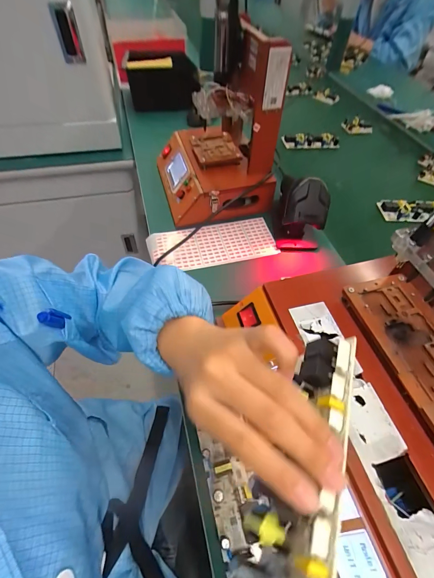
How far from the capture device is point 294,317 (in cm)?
36.1

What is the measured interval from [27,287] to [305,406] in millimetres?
245

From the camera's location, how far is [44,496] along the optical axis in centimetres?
19.8

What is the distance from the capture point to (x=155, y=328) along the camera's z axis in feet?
0.844

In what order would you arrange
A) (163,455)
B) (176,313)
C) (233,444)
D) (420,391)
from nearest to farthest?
(233,444), (176,313), (420,391), (163,455)

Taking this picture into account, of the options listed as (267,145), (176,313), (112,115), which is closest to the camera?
(176,313)

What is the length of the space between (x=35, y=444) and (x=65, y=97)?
0.941 metres

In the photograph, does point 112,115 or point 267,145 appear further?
point 112,115

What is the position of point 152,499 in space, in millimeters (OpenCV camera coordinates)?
(-94, 306, 412)

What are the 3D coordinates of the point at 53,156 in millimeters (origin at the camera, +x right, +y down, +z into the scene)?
(-478, -388, 829)

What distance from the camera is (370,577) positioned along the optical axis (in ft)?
0.770

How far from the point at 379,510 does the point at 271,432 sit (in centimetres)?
18.7

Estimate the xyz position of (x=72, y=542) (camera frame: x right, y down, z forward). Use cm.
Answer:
(-10.2, 18.0, 20.1)

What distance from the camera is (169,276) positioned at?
0.283m

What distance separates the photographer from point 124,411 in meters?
0.545

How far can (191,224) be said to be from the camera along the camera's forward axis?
587 mm

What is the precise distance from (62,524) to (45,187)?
94.0 cm

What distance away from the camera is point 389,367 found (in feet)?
1.029

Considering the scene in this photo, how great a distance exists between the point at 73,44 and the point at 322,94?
0.882 metres

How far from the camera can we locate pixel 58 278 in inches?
11.93

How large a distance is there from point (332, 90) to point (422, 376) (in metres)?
1.179

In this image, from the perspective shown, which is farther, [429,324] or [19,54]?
[19,54]

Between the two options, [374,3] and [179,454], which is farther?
[374,3]
